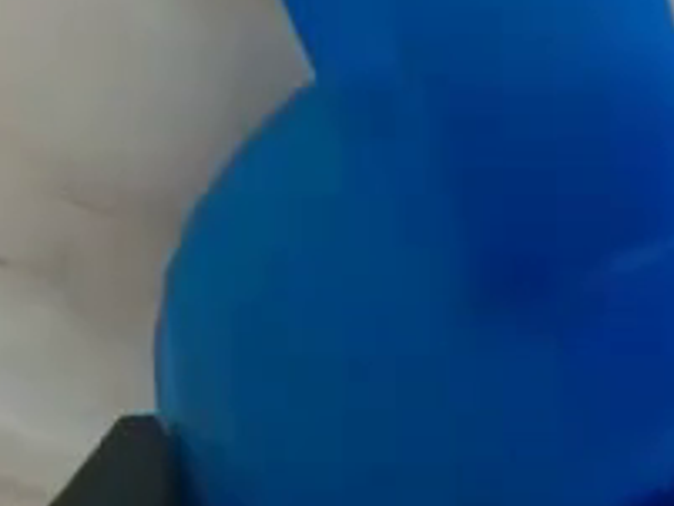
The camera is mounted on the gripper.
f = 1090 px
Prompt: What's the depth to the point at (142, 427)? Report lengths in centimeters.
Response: 10.0 cm.

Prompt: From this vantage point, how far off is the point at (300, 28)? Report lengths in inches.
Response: 5.7 in.

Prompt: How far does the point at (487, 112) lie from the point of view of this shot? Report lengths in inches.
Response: 3.1 in.

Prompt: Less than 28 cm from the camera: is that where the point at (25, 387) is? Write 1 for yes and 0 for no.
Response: 1

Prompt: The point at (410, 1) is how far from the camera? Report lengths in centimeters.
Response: 7.6 cm.

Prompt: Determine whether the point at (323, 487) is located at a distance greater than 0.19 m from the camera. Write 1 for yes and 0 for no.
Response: 0

